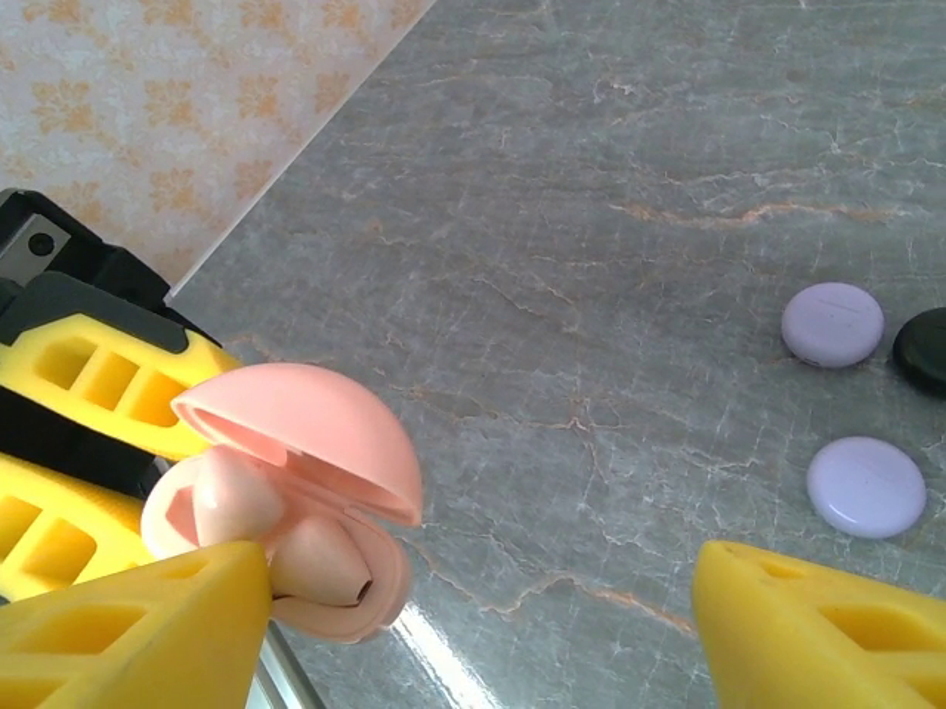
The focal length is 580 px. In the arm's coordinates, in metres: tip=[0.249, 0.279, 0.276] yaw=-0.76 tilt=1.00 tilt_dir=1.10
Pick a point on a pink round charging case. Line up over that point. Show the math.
Pink round charging case: at (311, 421)
Going straight down, the gripper lands at: (683, 625)
Error right in the image ≈ -0.020 m
Error up in the image ≈ 0.021 m
Image right, in the arm's axes = (cos(yaw), sin(yaw)) = (cos(-0.76), sin(-0.76)) = (0.725, -0.689)
Image up, in the arm's axes = (-sin(yaw), cos(yaw)) = (0.689, 0.725)
Move = error right · image right + error up · image up = -0.020 · (0.725, -0.689) + 0.021 · (0.689, 0.725) = (0.000, 0.029) m
New position = tip + move = (0.249, 0.279) + (0.000, 0.029) = (0.249, 0.308) m
Distance to move = √(0.000² + 0.029²) = 0.029 m
Already lined up (within 0.02 m)? 0.029 ≥ 0.02, so no
